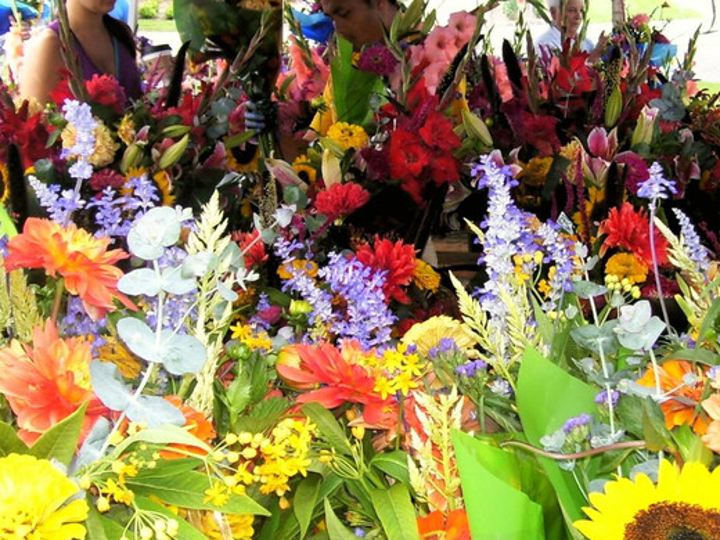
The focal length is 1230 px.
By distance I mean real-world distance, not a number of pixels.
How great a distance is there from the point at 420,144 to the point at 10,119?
873 millimetres

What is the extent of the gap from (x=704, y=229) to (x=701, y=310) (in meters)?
0.94

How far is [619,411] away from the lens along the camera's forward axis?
0.99 m

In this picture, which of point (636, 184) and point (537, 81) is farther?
point (537, 81)

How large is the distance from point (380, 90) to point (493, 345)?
136cm

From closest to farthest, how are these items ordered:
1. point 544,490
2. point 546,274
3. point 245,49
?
point 544,490, point 546,274, point 245,49

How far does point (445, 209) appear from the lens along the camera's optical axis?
2.32m

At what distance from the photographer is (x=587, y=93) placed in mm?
2587

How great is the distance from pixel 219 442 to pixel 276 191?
1.02 m

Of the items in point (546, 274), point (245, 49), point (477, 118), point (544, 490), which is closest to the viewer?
point (544, 490)

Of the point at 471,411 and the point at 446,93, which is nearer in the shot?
the point at 471,411

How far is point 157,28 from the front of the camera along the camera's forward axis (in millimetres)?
18286

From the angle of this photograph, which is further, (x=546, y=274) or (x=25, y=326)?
(x=546, y=274)

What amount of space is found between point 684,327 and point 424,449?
960 millimetres

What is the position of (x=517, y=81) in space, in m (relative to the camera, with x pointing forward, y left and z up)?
(2.59, -0.33, 0.40)

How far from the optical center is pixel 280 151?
8.75 ft

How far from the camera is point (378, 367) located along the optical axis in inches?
44.4

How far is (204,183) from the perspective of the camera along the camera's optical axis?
2435 mm

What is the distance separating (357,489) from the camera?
3.73 feet

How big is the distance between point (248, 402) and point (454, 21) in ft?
5.65

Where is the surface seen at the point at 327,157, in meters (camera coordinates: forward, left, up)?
(2.07, 0.05, 0.19)

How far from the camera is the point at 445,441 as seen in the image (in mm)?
1030

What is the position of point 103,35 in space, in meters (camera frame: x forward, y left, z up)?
(3.44, 0.72, 0.66)
